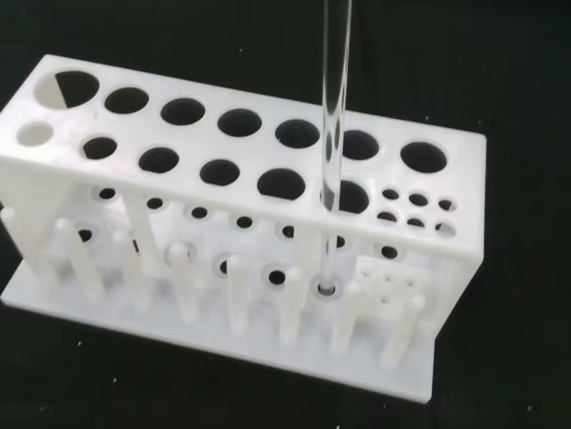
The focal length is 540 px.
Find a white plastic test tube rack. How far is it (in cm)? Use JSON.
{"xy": [165, 218], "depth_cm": 32.7}
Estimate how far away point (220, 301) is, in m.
0.30
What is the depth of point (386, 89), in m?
0.41
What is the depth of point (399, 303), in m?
0.29
